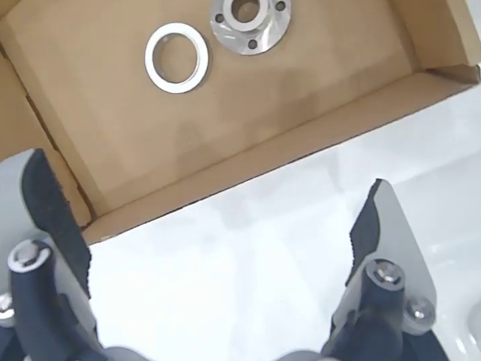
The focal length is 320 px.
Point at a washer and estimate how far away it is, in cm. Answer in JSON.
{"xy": [174, 28], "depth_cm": 22.8}
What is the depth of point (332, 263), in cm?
25.6
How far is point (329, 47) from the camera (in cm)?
21.4
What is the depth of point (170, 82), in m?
0.243
